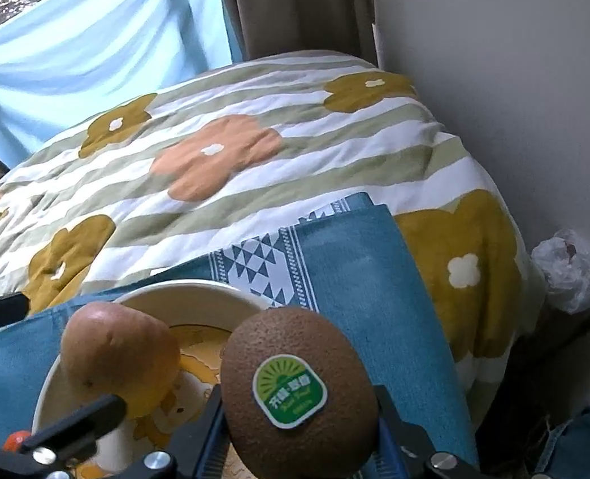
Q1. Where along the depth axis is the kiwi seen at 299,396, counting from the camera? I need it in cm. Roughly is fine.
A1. Approx. 9 cm

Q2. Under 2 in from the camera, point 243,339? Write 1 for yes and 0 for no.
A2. 0

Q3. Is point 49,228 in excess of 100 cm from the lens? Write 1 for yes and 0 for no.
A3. 0

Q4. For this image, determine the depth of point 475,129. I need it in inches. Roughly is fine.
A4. Approx. 31 in

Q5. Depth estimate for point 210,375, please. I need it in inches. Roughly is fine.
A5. Approx. 8 in

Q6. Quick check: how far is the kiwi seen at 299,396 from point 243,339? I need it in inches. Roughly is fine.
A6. Approx. 1 in

